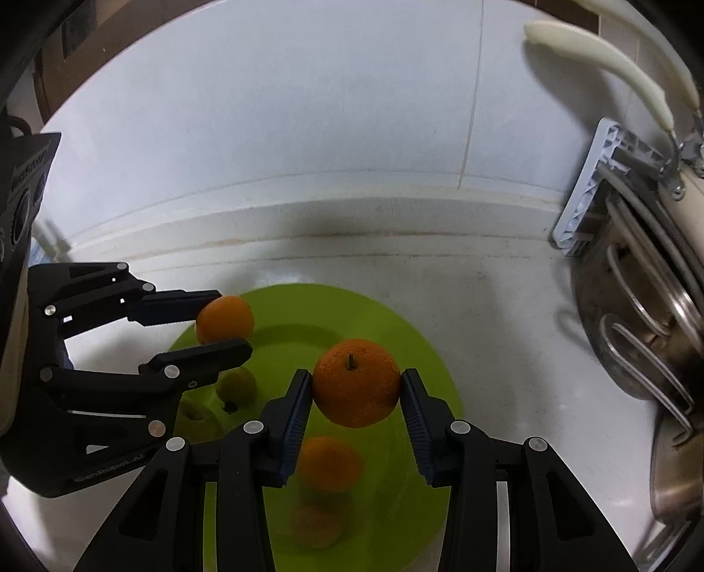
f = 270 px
What distance separates the surface at (489,105) from the white tiled wall at (308,132)? No need to be exact. Write numbers in words. -> fifteen centimetres
please estimate depth for the white tiled wall at (308,132)
No need to be exact. Write numbers in words. -> nineteen centimetres
From this vantage point, how far off is the short stem at (351,362)? No need to be exact. Write numbers in words. -> eleven centimetres
Which of the surface at (489,105) and the surface at (223,511) is at the front, depth-wise? -> the surface at (223,511)
What's the range from the camera to the surface at (164,358)? No need to be exact. Write numbers in words. -> nine centimetres
